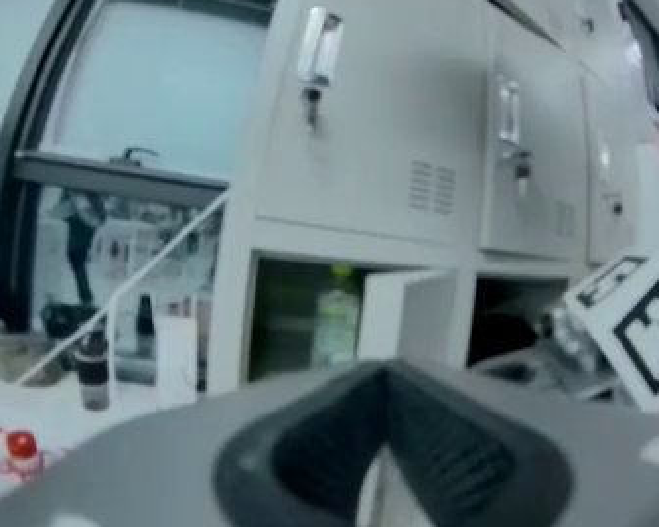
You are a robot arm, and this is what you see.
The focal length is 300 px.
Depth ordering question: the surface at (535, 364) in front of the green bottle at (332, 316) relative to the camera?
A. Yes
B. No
A.
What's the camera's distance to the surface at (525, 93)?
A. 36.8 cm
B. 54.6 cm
A.
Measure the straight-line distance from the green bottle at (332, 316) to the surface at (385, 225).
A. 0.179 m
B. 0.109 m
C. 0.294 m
A.
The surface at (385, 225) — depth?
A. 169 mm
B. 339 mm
B.
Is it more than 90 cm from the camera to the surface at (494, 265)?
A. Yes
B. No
B.
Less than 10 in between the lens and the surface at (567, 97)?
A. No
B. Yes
A.
